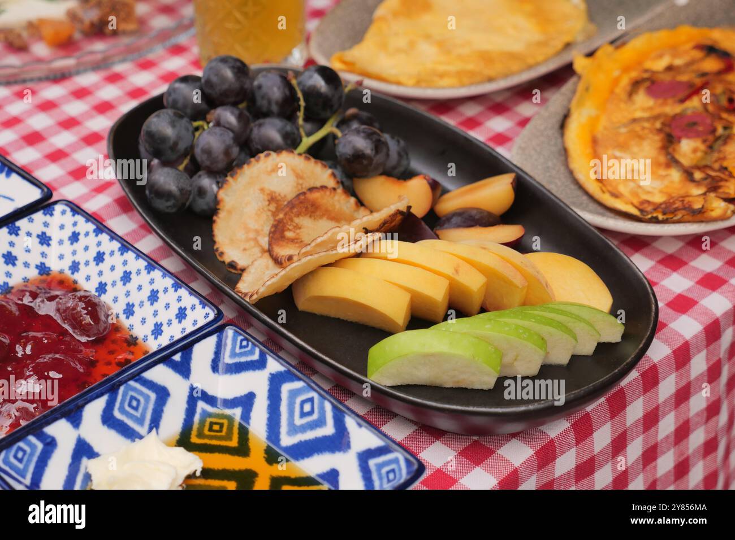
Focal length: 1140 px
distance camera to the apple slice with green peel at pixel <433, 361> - 0.544 m
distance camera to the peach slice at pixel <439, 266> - 0.584 m
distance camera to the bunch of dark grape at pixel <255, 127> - 0.673 m
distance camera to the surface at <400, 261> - 0.592 m
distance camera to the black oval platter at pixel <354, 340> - 0.595 m
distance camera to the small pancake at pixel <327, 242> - 0.595 m
